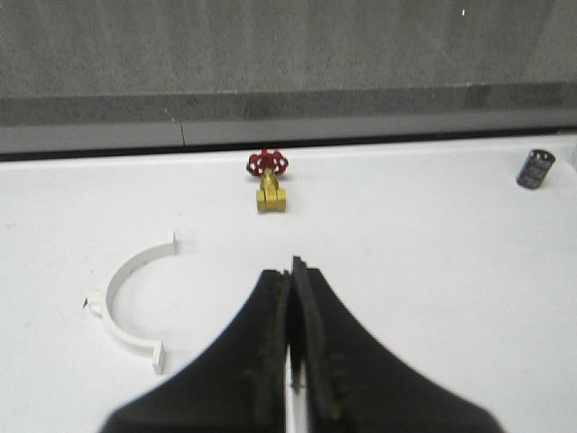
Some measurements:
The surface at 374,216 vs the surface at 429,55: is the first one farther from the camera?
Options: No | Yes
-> No
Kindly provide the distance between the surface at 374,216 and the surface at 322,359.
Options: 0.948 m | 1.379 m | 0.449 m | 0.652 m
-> 0.449 m
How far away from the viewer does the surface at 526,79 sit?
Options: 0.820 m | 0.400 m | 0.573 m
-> 0.573 m
